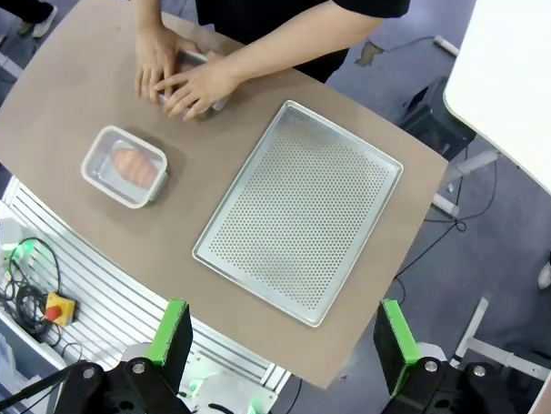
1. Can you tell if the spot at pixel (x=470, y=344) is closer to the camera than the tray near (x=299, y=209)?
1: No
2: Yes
1: No
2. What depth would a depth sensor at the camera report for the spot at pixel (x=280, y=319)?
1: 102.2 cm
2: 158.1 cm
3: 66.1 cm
3: 66.1 cm
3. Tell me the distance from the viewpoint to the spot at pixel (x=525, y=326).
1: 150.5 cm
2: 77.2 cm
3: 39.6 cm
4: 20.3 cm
1: 150.5 cm
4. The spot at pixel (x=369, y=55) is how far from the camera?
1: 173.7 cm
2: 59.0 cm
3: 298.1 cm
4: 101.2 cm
1: 173.7 cm
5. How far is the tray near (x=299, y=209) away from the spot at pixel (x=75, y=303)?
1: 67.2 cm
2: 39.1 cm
1: 67.2 cm
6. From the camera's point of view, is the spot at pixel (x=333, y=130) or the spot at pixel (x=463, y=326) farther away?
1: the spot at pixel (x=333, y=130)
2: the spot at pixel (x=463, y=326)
2: the spot at pixel (x=463, y=326)
